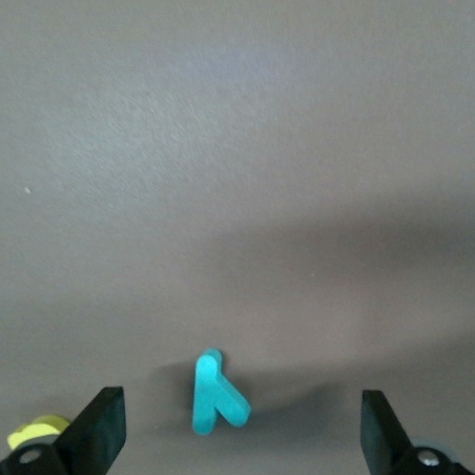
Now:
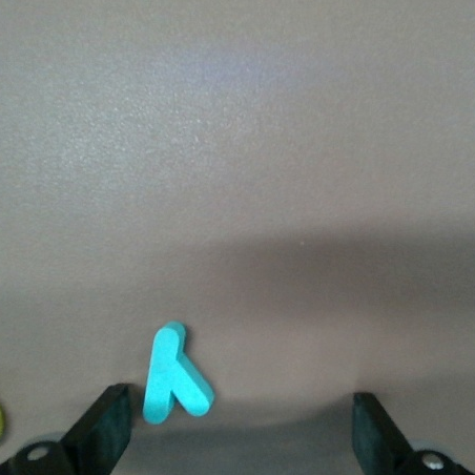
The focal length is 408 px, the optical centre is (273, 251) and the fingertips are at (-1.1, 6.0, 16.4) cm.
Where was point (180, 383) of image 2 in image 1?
[221, 400]
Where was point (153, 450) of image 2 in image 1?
[205, 457]
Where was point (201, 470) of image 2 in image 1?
[245, 470]
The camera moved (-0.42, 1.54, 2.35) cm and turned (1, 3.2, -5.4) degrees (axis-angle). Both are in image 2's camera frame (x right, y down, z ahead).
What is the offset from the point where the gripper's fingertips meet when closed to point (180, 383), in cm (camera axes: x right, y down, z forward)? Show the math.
Same point in image 1: (221, 400)
Lens distortion: small
Corrected for the turn = (221, 400) rotated by (-1, -3.2, 5.4) degrees = (183, 403)
Disparity in y = 403 - 383 = 20 px
Pixels from centre = 403 - 251 = 152 px
Depth = (focal length × move down - pixels from centre × move ahead) / disparity = (408 × 1.54 - 152 × 2.35) / 20 = (628.32 - 357.2) / 20 = 271.12 / 20 = 13.6 cm
Right of the camera = (x - centre x) × depth / focal length = (180 - 273) × 13.6 / 408 = -3.1 cm
Down from the camera = (y - centre y) × depth / focal length = (383 - 251) × 13.6 / 408 = 4.4 cm
Offset = (right, down, depth) - fingertips = (-3.1, 4.4, 13.6) - (-1.1, 6.0, 16.4) = (-2.0, -1.6, -2.8) cm
If I closed now, would that point be between the fingertips? no
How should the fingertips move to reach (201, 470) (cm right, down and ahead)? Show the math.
Same point in image 1: (245, 470)
Lens distortion: small
Corrected for the turn = (245, 470) rotated by (-1, -3.2, 5.4) degrees = (200, 476)
Disparity in y = 476 - 470 = 6 px, too small to triangulate
Estimated depth ≈ 14.9 cm
Right of the camera = (x - centre x) × depth / focal length = (201 - 273) × 14.9 / 408 = -2.6 cm
Down from the camera = (y - centre y) × depth / focal length = (470 - 251) × 14.9 / 408 = 8.0 cm
Offset = (right, down, depth) - fingertips = (-2.6, 8.0, 14.9) - (-1.1, 6.0, 16.4) = (-1.5, 2.0, -1.5) cm
If I closed now, would that point be between the fingertips? no
